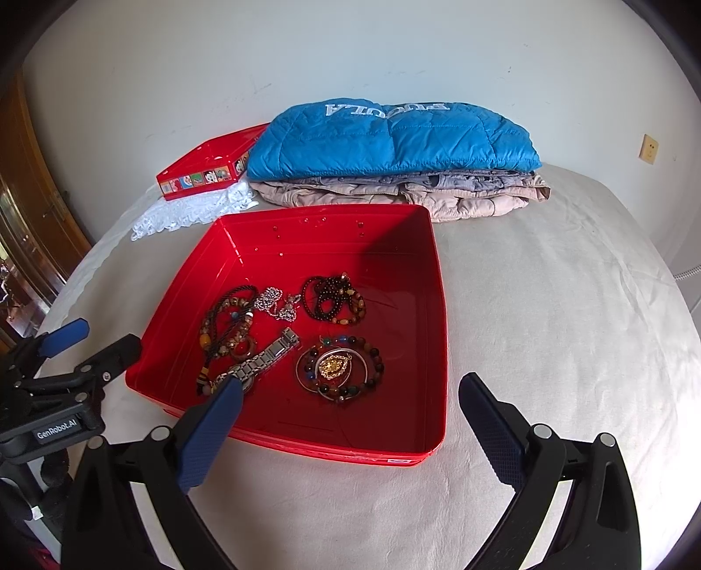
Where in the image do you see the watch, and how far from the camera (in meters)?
[262, 361], 0.238 meters

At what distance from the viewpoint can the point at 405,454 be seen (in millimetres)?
123

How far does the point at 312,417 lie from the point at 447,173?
1.190ft

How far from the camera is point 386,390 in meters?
0.21

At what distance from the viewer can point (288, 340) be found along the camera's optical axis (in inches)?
9.73

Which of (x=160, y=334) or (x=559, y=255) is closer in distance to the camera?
(x=160, y=334)

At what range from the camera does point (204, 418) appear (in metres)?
0.07

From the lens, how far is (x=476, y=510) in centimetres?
13.8

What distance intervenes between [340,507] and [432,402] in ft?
0.35

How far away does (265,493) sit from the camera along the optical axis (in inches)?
6.47

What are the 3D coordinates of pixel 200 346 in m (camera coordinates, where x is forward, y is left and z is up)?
(0.258, 0.163, -0.051)

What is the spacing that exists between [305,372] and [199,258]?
176mm

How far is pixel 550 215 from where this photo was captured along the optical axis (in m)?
0.34

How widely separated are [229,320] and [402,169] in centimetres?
30.0

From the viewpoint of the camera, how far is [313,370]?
220 mm

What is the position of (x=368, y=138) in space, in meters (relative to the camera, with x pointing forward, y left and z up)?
(0.345, -0.026, 0.235)

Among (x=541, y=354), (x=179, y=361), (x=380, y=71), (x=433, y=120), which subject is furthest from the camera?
(x=380, y=71)

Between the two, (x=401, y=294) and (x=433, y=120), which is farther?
(x=433, y=120)
